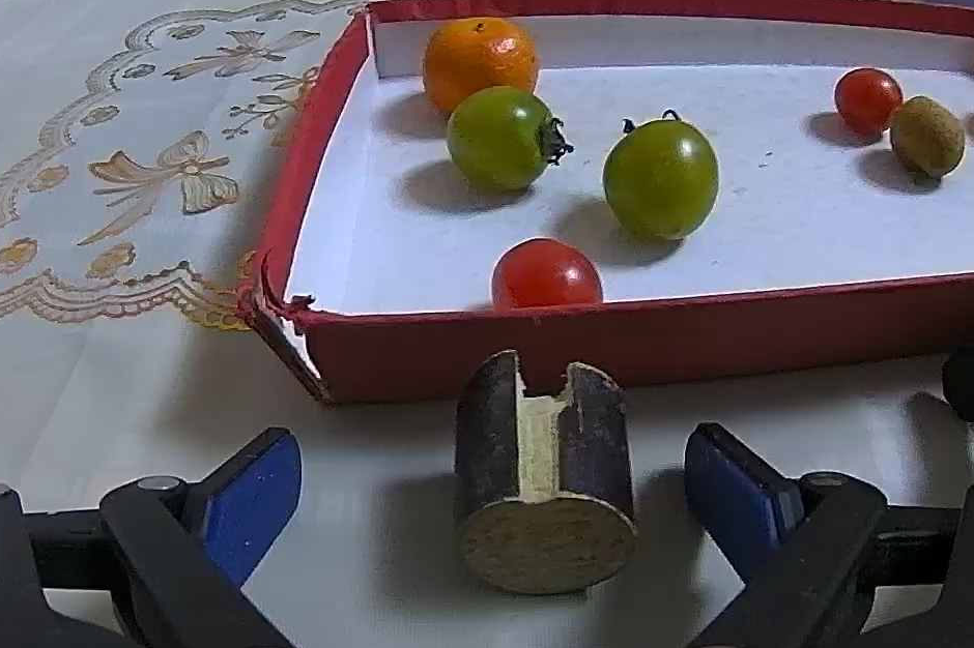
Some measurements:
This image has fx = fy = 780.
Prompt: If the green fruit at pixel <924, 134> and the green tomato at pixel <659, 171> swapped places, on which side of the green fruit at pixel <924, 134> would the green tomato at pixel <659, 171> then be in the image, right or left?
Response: Right.

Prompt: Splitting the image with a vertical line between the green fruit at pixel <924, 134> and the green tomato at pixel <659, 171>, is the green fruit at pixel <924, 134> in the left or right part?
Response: Right.

